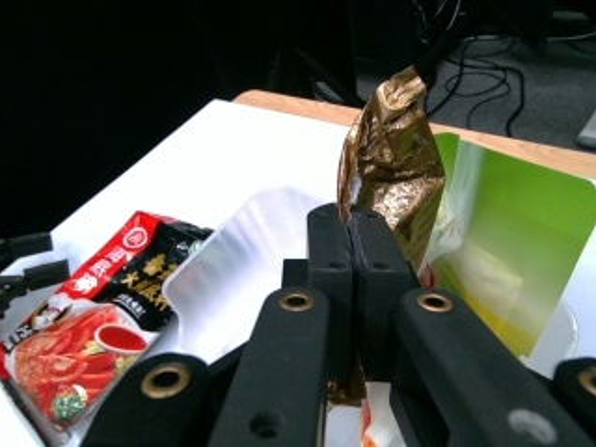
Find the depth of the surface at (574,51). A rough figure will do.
1542 mm
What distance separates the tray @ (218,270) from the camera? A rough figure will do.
338 mm
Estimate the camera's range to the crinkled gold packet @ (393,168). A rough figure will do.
119 mm
